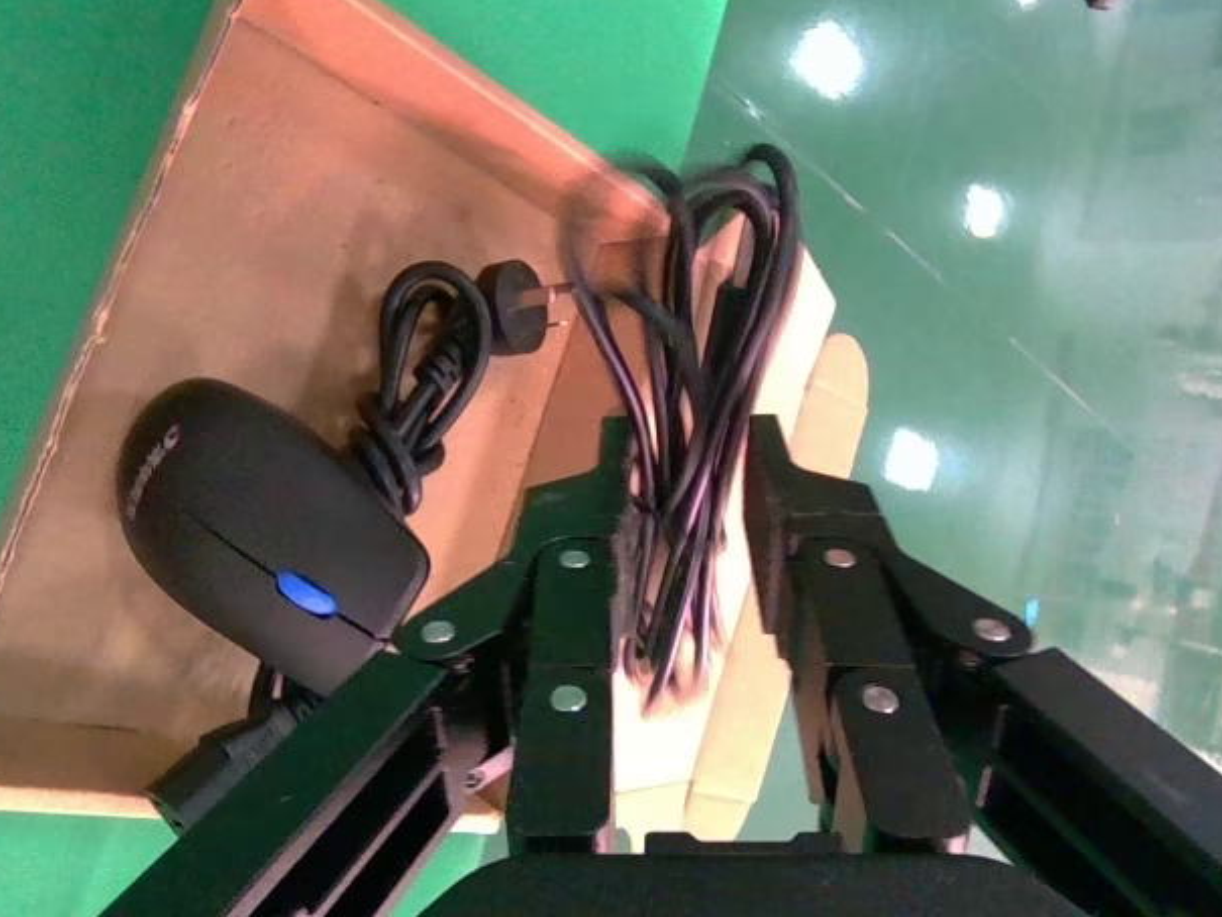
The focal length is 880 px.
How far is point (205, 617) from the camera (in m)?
0.253
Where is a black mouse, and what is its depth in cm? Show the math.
Location: (263, 534)
Endpoints: (196, 616), (326, 443)
Span in pixels = sqrt((326 - 196)**2 + (616 - 443)**2) = 216 px
Real span ~ 6.1 cm
Distance from the camera = focal length * real span / span in pixels = 880 * 6.1 / 216 = 24.9 cm
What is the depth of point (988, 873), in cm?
6.4
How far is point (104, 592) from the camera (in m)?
0.251
